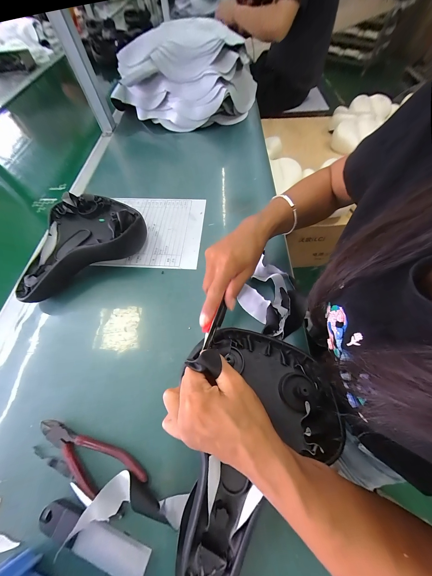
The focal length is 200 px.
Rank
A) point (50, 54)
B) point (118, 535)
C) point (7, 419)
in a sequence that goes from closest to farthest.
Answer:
1. point (118, 535)
2. point (7, 419)
3. point (50, 54)

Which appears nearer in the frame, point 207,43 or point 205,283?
point 205,283

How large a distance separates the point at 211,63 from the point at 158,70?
15.5 centimetres

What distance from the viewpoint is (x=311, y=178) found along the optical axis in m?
0.34

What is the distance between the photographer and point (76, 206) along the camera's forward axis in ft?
1.34

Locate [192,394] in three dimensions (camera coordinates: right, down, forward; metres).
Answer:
(-0.021, 0.095, 0.179)

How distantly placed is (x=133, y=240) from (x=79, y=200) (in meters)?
0.14

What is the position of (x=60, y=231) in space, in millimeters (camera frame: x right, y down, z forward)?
(-298, -108, 386)

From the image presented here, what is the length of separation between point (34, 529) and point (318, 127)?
159.7cm

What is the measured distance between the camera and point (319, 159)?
44.02 inches

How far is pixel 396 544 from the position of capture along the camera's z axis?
0.489ft

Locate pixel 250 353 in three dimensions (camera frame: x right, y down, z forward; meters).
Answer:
(0.048, 0.089, 0.276)

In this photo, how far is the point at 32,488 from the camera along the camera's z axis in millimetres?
246

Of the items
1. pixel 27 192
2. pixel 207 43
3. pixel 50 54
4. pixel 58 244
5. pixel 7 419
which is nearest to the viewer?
pixel 7 419

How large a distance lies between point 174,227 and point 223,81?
20.35 inches

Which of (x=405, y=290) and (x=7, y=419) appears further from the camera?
(x=7, y=419)

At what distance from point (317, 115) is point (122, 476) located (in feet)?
5.39

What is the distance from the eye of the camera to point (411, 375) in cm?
12.7

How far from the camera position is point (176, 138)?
0.69 meters

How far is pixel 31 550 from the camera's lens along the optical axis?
0.22m

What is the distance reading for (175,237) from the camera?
440 millimetres

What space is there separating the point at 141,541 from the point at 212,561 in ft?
0.29

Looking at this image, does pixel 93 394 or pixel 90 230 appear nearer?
pixel 93 394
